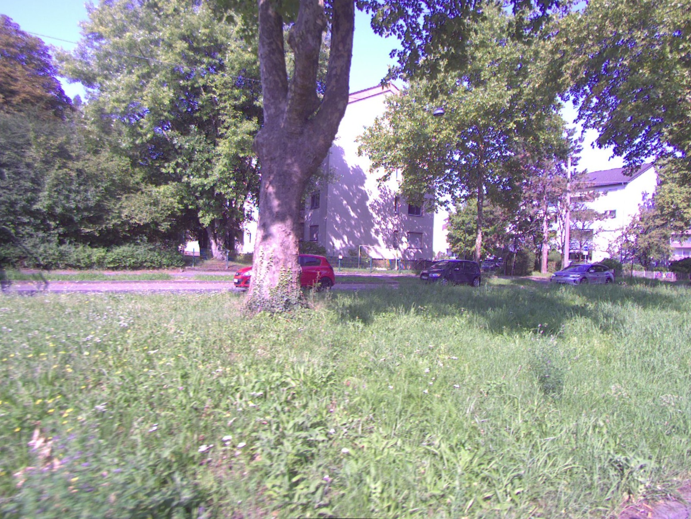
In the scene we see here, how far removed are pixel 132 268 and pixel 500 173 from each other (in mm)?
25643

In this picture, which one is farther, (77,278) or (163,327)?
(77,278)

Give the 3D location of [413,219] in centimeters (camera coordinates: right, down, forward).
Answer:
(610, -344, 3796)

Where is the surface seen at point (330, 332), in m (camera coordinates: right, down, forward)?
(-0.19, 0.90, 5.48)

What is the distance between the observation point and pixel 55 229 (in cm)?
2079

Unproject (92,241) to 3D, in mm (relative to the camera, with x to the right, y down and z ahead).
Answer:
(-13254, -931, 22169)

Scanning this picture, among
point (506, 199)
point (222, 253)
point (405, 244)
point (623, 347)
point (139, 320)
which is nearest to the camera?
point (623, 347)

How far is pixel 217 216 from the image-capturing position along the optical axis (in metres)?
26.7

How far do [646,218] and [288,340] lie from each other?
5960 centimetres

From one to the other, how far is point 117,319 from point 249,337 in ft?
6.40

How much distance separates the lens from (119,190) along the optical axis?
26218mm

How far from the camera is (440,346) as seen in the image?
5194 mm

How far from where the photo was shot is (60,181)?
20.8 metres

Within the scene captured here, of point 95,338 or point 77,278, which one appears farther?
point 77,278

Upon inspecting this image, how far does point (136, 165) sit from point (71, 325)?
22.7m

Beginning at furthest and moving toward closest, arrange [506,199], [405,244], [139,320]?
1. [405,244]
2. [506,199]
3. [139,320]

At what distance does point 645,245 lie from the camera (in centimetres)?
5165

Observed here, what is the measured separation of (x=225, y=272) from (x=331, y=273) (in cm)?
651

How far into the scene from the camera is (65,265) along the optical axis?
20.8 metres

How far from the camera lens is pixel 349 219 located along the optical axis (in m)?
34.6

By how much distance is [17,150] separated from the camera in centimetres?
2035

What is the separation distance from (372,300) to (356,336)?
116 inches

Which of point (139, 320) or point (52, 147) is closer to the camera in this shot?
point (139, 320)
